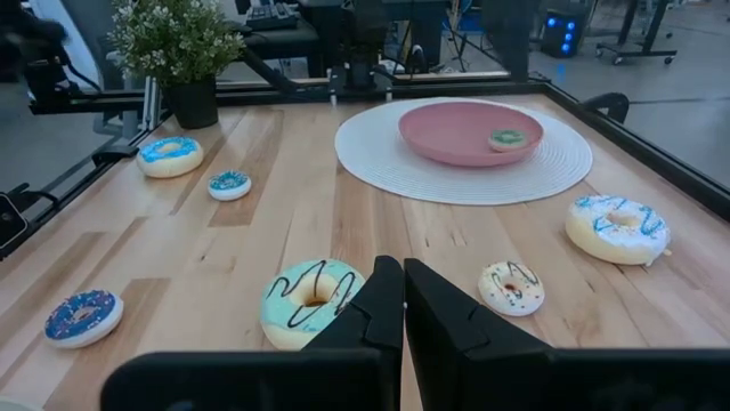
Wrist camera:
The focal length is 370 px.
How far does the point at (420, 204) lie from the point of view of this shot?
41.5 cm
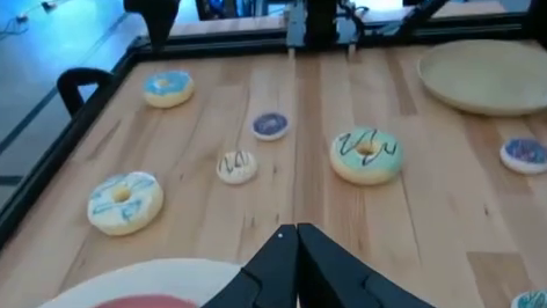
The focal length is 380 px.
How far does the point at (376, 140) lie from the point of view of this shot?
44.6 cm
